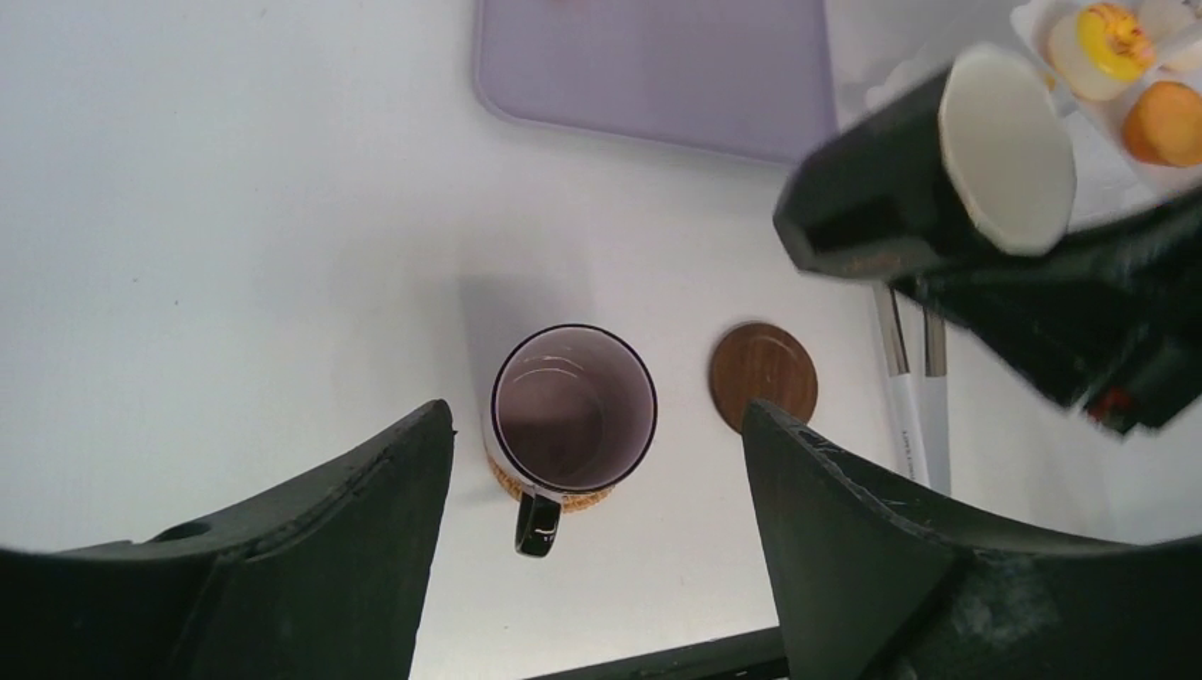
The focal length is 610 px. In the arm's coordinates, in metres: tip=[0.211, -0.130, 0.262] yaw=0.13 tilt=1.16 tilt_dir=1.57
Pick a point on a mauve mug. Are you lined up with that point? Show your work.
Mauve mug: pixel (569, 424)
Where the gripper would land, going straight down: (504, 459)
Offset right in the image ≈ 0.053 m
Offset up in the image ≈ 0.029 m
Image right, in the arm's axes = (cos(yaw), sin(yaw)) = (cos(0.13), sin(0.13)) = (0.992, 0.130)
Image up, in the arm's axes = (-sin(yaw), cos(yaw)) = (-0.130, 0.992)
Move = offset right × image right + offset up × image up = 0.053 × (0.992, 0.130) + 0.029 × (-0.130, 0.992) = (0.049, 0.036) m
New position = tip + move = (0.211, -0.130) + (0.049, 0.036) = (0.260, -0.094) m
Distance to move = √(0.049² + 0.036²) = 0.061 m
Lined up (within 0.02 m)? 0.061 ≥ 0.02, so no
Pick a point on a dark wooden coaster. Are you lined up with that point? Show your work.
Dark wooden coaster: pixel (761, 364)
Where the gripper would land, going straight down: (504, 459)
Offset right in the image ≈ 0.202 m
Offset up in the image ≈ 0.078 m
Image right, in the arm's axes = (cos(yaw), sin(yaw)) = (cos(0.13), sin(0.13)) = (0.992, 0.130)
Image up, in the arm's axes = (-sin(yaw), cos(yaw)) = (-0.130, 0.992)
Move = offset right × image right + offset up × image up = 0.202 × (0.992, 0.130) + 0.078 × (-0.130, 0.992) = (0.190, 0.104) m
New position = tip + move = (0.211, -0.130) + (0.190, 0.104) = (0.401, -0.026) m
Distance to move = √(0.190² + 0.104²) = 0.217 m
Lined up (within 0.02 m)? 0.217 ≥ 0.02, so no
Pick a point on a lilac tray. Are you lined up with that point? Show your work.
Lilac tray: pixel (678, 71)
Where the gripper would land, going straight down: (504, 459)
Offset right in the image ≈ 0.141 m
Offset up in the image ≈ 0.320 m
Image right, in the arm's axes = (cos(yaw), sin(yaw)) = (cos(0.13), sin(0.13)) = (0.992, 0.130)
Image up, in the arm's axes = (-sin(yaw), cos(yaw)) = (-0.130, 0.992)
Move = offset right × image right + offset up × image up = 0.141 × (0.992, 0.130) + 0.320 × (-0.130, 0.992) = (0.098, 0.336) m
New position = tip + move = (0.211, -0.130) + (0.098, 0.336) = (0.309, 0.206) m
Distance to move = √(0.098² + 0.336²) = 0.350 m
Lined up (within 0.02 m)? 0.350 ≥ 0.02, so no
